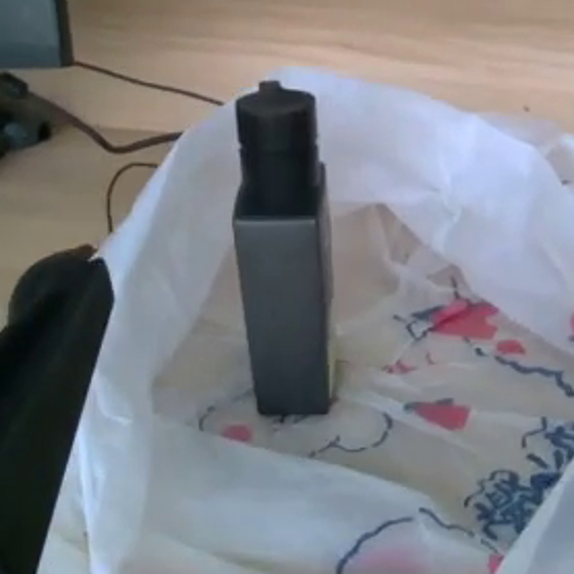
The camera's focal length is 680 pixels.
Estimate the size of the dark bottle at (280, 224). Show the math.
True size ≈ 14.7 cm
Edges: (270, 81), (294, 414)
Apparent size = √((294 − 270)² + (414 − 81)²) = 334 px
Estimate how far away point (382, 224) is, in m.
0.414
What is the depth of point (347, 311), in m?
0.384
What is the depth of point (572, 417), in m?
0.307
